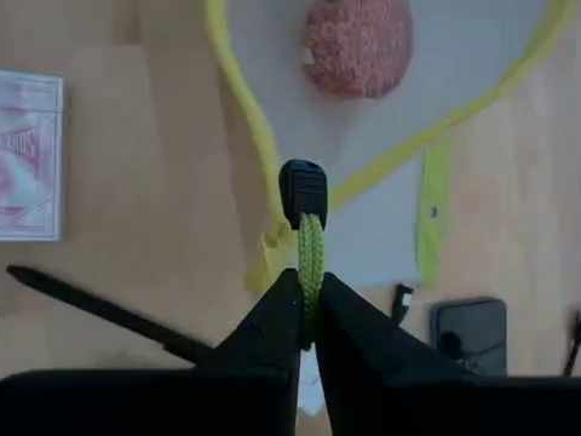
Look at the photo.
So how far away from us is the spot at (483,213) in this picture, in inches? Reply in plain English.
The spot at (483,213) sits 13.7 inches from the camera.

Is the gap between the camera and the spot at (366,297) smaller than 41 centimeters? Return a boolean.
true

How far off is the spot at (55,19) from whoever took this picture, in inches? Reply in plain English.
The range from the camera to the spot at (55,19) is 8.8 inches.

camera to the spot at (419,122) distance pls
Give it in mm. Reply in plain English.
From the viewpoint of this photo, the spot at (419,122) is 322 millimeters away.

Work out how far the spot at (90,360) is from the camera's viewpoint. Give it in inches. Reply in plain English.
From where the picture was taken, the spot at (90,360) is about 9.3 inches away.

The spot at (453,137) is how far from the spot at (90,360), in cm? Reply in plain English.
distance from the spot at (90,360) to the spot at (453,137) is roughly 31.8 centimeters

